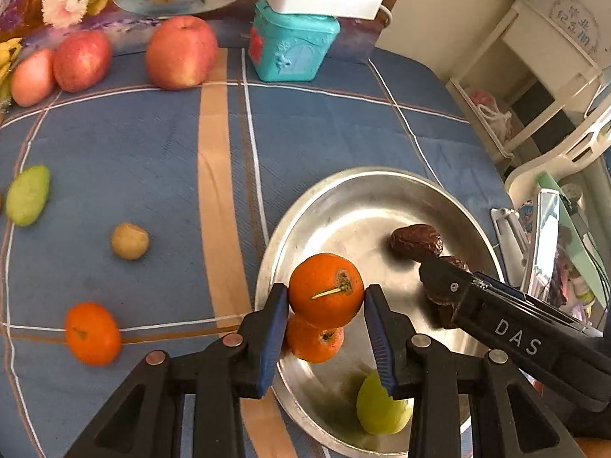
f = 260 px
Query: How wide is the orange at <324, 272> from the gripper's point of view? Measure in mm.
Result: 34 millimetres
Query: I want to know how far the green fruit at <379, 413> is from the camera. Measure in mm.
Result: 129 millimetres
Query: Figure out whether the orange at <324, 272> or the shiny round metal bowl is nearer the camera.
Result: The orange
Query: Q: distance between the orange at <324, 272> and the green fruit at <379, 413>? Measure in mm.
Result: 104 millimetres
